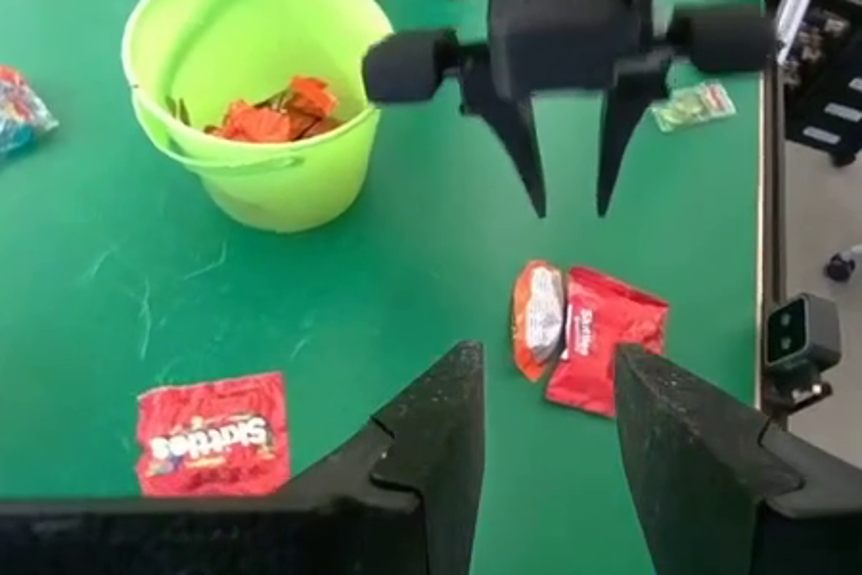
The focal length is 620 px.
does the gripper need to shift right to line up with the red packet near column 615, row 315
yes
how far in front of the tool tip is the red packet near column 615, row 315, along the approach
About 28.6 cm, forward only.
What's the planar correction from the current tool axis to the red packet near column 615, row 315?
Move 7.0 cm right and 12.2 cm down.
